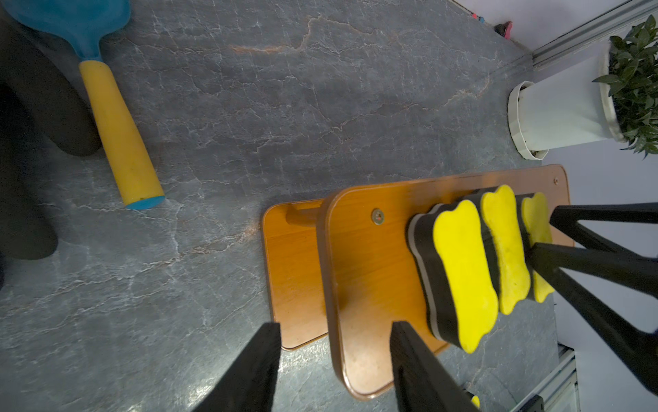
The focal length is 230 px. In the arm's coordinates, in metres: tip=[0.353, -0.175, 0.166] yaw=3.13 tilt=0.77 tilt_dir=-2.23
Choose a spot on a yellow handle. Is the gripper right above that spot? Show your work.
Yellow handle: pixel (140, 189)
Going straight down, the gripper lands at: (254, 276)
Gap right in the image ~ -0.087 m
Gap up in the image ~ 0.069 m
Image right, in the arm's axes = (cos(yaw), sin(yaw)) = (cos(3.13), sin(3.13)) = (-1.000, 0.012)
Image up, in the arm's axes = (-sin(yaw), cos(yaw)) = (-0.012, -1.000)
Move = gap right * image right + gap up * image up = -0.087 * (-1.000, 0.012) + 0.069 * (-0.012, -1.000) = (0.086, -0.070) m
New position = tip + move = (0.353, -0.175) + (0.086, -0.070) = (0.439, -0.245) m
Length of the move = sqrt(0.086**2 + (-0.070)**2) = 0.111 m
Lined up (within 0.02 m)? 0.111 >= 0.02, so no
